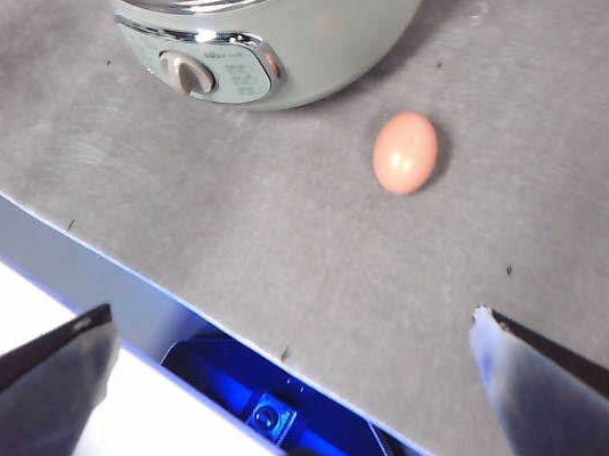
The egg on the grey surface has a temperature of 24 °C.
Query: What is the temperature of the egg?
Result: 24 °C
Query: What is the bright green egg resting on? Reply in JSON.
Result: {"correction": "The egg is not bright green; it is a pinkish-brown colour.", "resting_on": "a grey surface"}
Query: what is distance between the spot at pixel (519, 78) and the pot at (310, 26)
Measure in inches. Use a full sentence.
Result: The direct distance between the spot at pixel (519, 78) and the pot at (310, 26) works out to 6.7 inches.
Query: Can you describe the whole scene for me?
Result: A pinkish-brown egg lies on a grey surface, with a pale green appliance with a control knob near the top of the view. Two gripper fingers reach in from the lower left and lower right. Past the edge of the surface, at the bottom, there is a white area and a bright blue area.
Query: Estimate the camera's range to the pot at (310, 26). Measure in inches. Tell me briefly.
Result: The depth at the pot at (310, 26) is 12.4 inches.
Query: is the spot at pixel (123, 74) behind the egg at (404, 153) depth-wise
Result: yep
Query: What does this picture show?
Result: It shows a single egg on a grey surface near a pale green appliance with a knob, seen from between two gripper fingers.
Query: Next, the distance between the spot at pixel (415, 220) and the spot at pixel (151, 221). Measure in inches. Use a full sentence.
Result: The Euclidean distance from the spot at pixel (415, 220) to the spot at pixel (151, 221) measures 8.3 inches.
